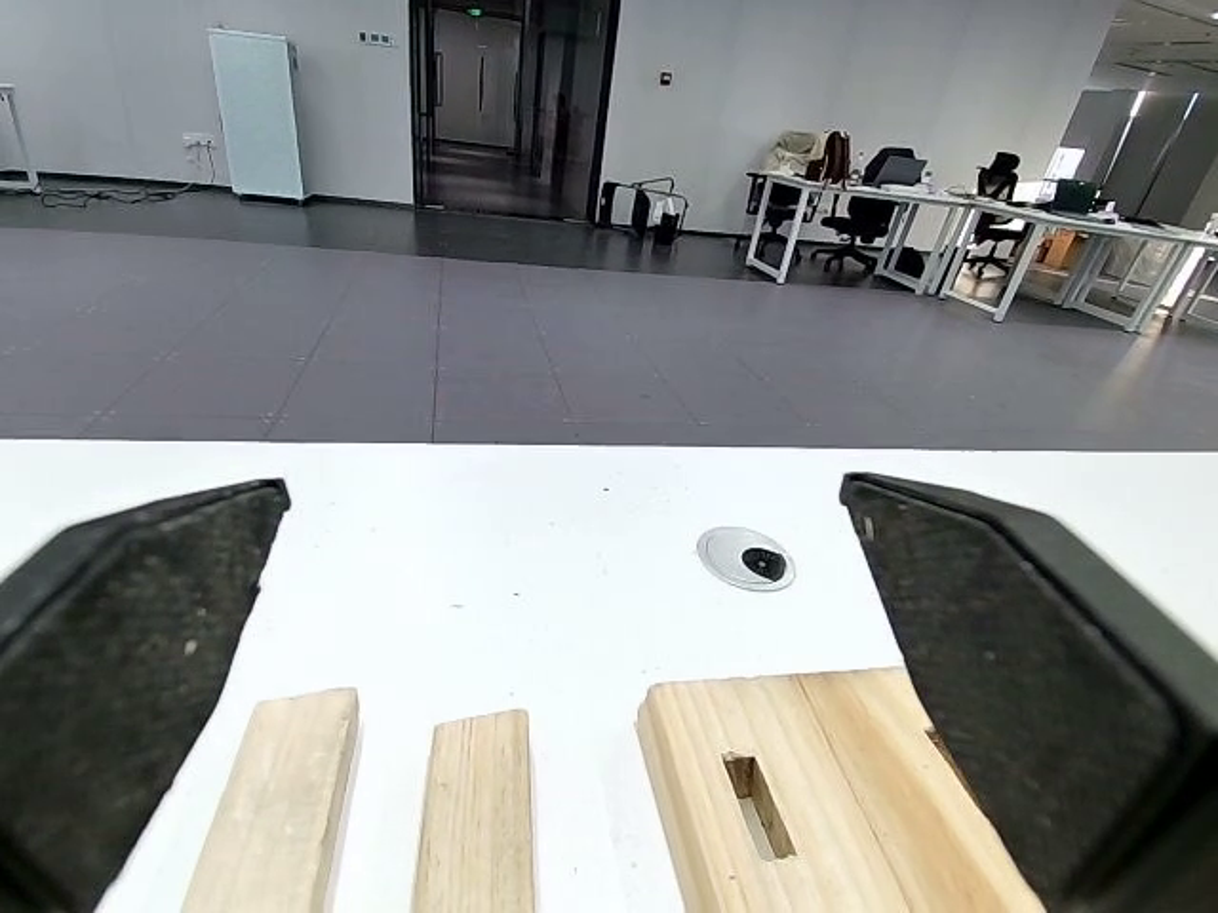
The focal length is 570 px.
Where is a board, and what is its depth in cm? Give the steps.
Position in the image: (476, 837)
Edge pixels: (425, 811), (531, 811)
Size in pixels = 531 − 425 = 106 px
Physical size ≈ 3.6 cm
Depth = focal length × physical size / size in pixels = 570 × 3.6 / 106 = 19.4 cm
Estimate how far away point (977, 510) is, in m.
0.068
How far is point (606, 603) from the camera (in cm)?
32.9
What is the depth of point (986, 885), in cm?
19.4
